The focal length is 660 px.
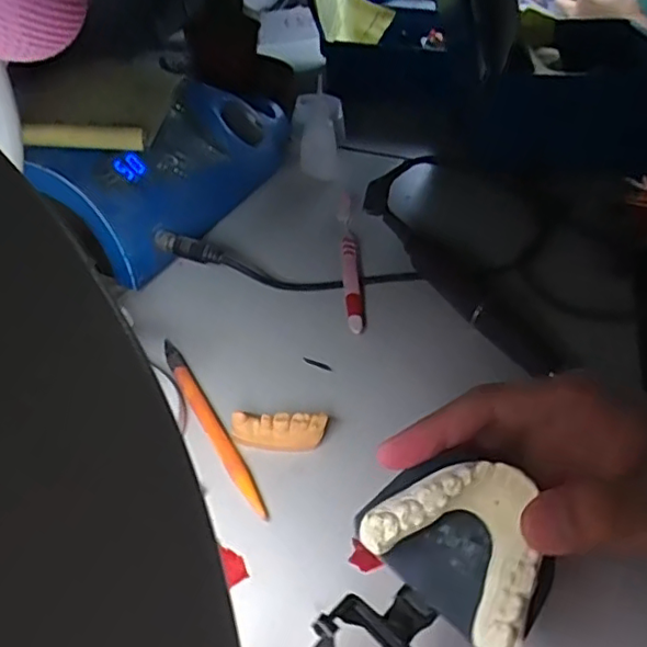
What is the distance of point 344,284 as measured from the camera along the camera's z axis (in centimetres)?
46.6

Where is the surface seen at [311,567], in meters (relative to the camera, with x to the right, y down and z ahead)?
(-0.005, 0.112, 0.302)

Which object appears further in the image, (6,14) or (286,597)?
(286,597)

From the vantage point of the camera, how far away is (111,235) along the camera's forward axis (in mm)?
425

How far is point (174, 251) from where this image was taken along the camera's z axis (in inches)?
17.82

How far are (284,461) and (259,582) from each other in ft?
0.227

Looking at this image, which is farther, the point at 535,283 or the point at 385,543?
the point at 535,283

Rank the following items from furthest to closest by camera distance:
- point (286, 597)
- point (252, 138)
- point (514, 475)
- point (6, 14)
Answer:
point (252, 138) → point (286, 597) → point (514, 475) → point (6, 14)

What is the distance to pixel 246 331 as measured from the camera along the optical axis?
426 mm

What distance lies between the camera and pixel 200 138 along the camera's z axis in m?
0.512

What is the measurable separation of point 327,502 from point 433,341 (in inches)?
5.60

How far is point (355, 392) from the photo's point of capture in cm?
38.8

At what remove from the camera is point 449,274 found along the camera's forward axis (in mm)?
456

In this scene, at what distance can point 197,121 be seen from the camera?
0.515 metres

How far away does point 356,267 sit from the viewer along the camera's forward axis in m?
0.473

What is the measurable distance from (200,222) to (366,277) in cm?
13.1

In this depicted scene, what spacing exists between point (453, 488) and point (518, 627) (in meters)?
0.049

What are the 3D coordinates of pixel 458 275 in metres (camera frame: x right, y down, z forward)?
(0.094, -0.033, 0.456)

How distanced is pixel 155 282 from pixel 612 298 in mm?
323

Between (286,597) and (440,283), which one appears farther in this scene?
(440,283)

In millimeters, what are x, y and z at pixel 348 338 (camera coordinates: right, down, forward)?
(16, 10, 428)

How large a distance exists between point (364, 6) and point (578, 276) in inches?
18.63

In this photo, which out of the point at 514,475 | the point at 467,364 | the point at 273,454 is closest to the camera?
the point at 514,475
